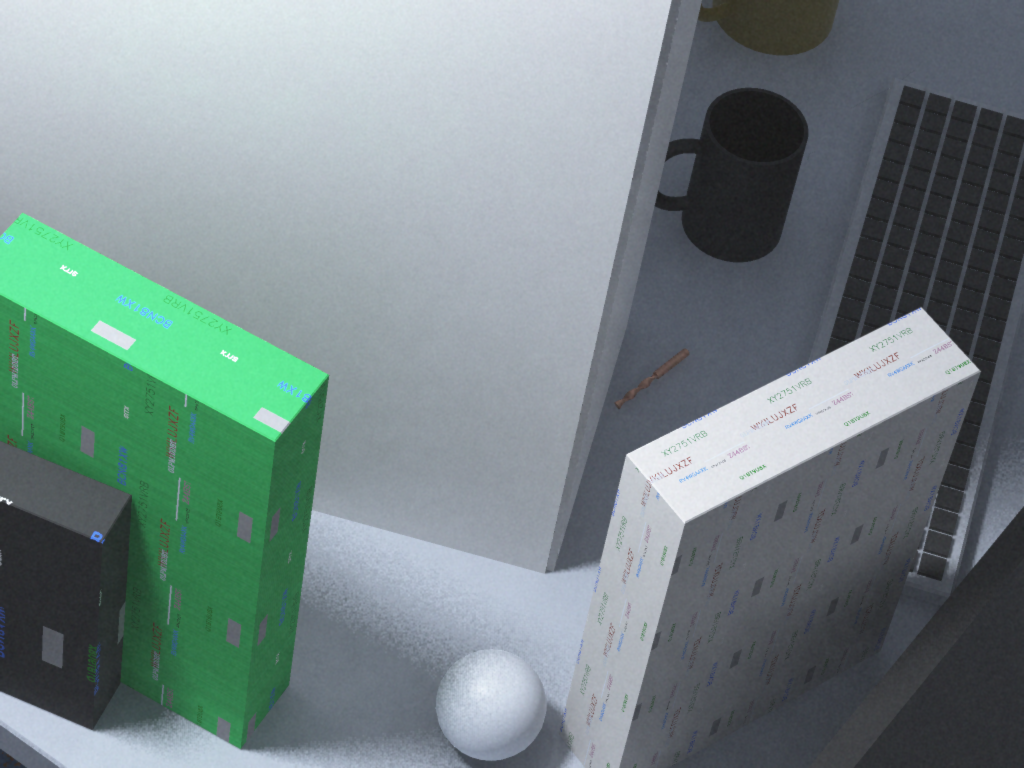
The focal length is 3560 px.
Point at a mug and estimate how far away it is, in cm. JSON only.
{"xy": [740, 174], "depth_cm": 236.5}
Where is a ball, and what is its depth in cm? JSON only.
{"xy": [491, 704], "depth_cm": 211.3}
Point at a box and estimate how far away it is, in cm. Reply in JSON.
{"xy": [182, 461], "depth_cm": 196.4}
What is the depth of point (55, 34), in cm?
198.4
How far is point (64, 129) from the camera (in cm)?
204.2
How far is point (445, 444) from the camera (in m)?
2.177
